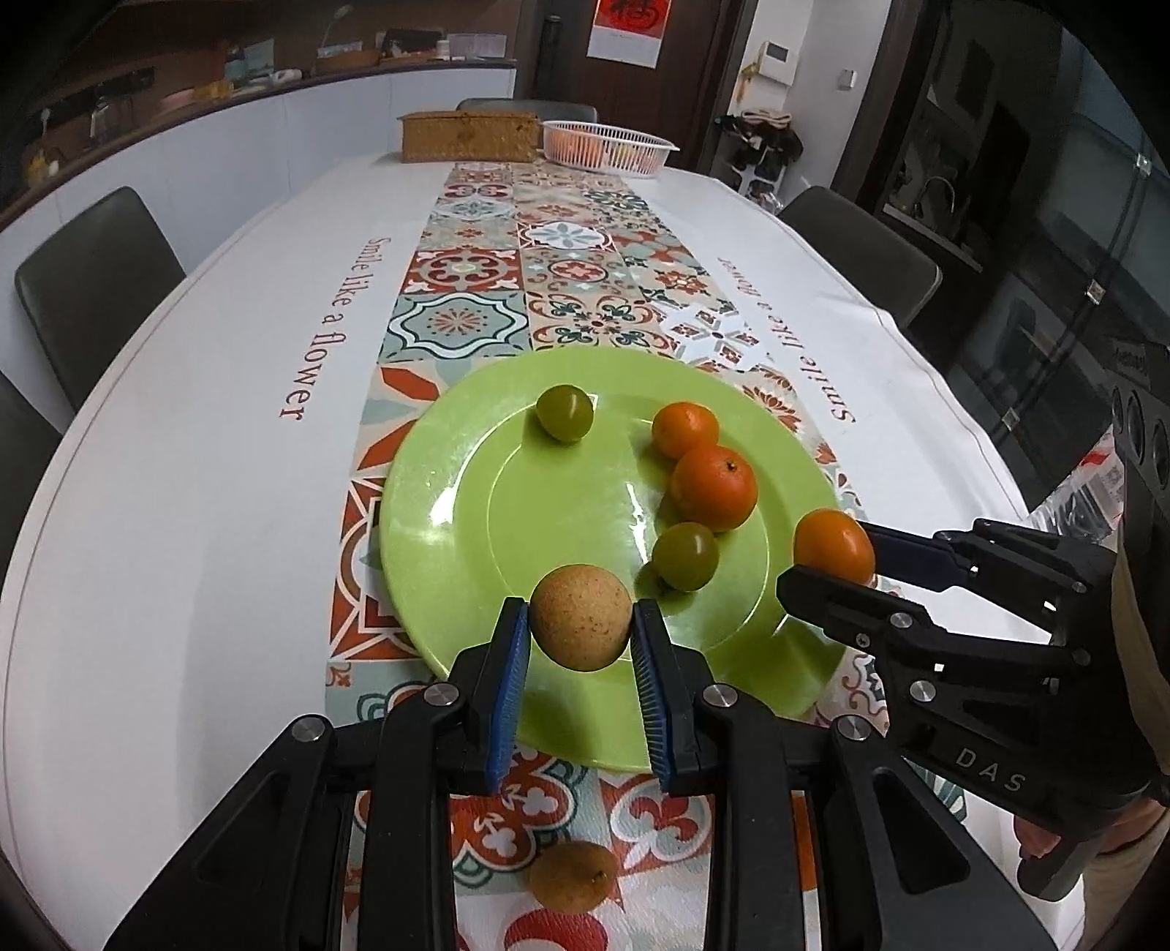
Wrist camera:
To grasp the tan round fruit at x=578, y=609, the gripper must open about 24 mm.
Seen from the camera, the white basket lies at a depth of 616 mm.
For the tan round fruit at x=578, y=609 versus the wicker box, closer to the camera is the tan round fruit.
